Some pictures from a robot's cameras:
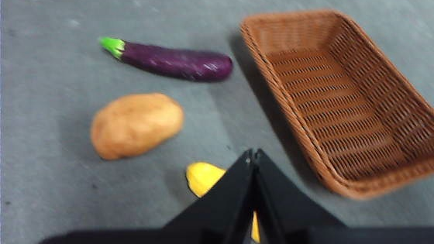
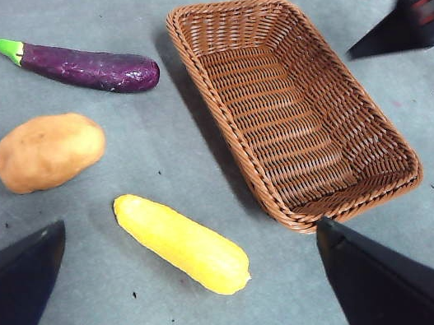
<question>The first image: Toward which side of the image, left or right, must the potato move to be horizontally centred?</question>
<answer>right</answer>
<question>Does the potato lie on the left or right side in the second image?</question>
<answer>left</answer>
